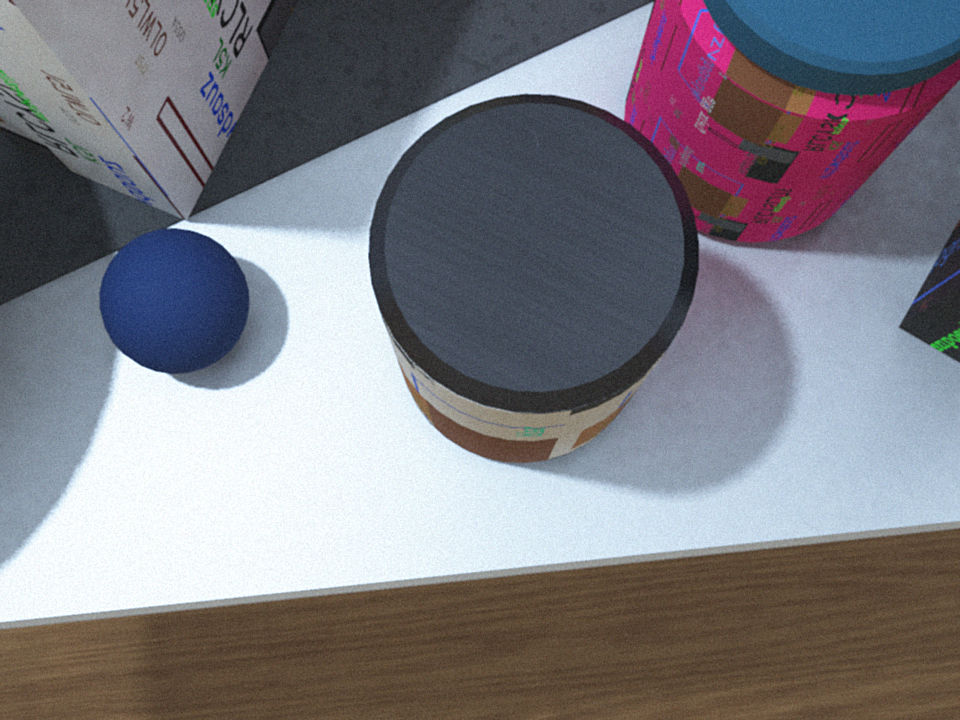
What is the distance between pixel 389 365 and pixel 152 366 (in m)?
0.071

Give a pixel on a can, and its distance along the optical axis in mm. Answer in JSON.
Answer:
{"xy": [531, 272], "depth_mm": 263}

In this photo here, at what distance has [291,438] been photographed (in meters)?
0.367

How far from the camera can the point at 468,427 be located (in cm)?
30.7

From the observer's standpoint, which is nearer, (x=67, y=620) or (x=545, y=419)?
(x=545, y=419)

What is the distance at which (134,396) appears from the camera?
36.9cm

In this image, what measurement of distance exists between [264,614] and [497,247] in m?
0.862

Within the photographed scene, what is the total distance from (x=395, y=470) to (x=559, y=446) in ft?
0.195

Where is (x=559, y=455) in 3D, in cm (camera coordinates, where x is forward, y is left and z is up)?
(35.7, -2.4, -2.8)

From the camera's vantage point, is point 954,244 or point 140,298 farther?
point 954,244

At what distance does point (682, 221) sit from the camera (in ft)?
0.871

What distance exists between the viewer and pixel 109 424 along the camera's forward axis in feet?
1.206

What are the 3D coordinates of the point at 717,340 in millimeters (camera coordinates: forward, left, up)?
(372, -74, 6)

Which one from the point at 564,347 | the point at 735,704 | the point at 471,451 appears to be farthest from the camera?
the point at 735,704

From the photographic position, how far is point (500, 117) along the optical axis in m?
0.270

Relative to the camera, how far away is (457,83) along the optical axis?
387 millimetres

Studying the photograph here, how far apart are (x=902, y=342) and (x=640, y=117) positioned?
0.109 metres

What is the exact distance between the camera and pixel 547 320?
26.1cm
